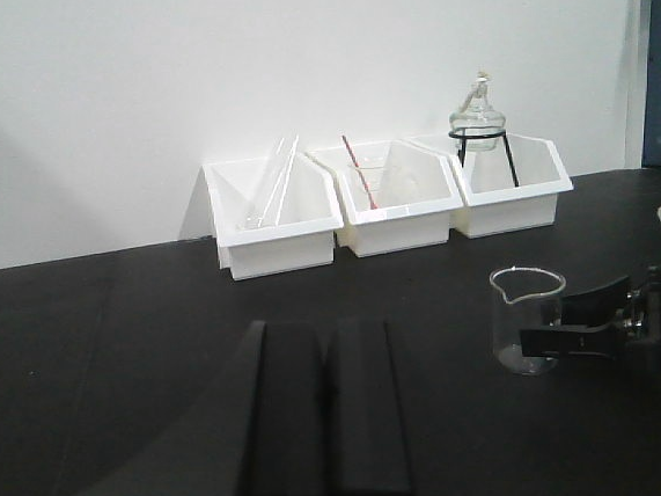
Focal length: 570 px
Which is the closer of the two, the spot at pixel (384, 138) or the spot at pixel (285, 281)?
the spot at pixel (285, 281)
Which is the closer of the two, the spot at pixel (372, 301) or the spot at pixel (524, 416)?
the spot at pixel (524, 416)
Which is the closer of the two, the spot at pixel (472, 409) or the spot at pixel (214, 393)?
the spot at pixel (214, 393)
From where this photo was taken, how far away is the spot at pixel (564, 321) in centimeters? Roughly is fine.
45 cm
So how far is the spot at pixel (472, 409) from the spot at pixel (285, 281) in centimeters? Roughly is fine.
31 cm
